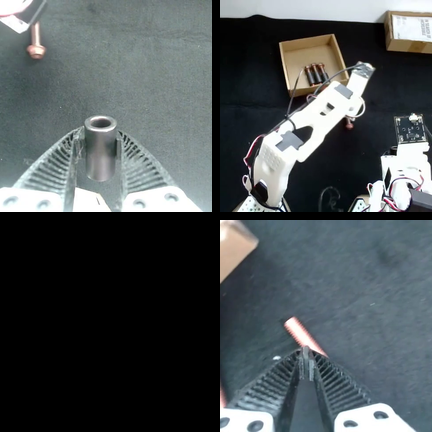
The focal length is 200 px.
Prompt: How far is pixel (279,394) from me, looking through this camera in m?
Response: The depth of pixel (279,394) is 0.088 m.

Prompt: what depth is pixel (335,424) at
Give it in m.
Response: The range from the camera to pixel (335,424) is 0.071 m.

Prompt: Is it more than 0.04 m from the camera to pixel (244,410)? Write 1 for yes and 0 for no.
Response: 1

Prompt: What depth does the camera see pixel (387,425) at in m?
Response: The camera sees pixel (387,425) at a depth of 0.073 m.

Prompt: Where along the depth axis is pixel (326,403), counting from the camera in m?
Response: In camera coordinates, pixel (326,403) has a depth of 0.083 m.

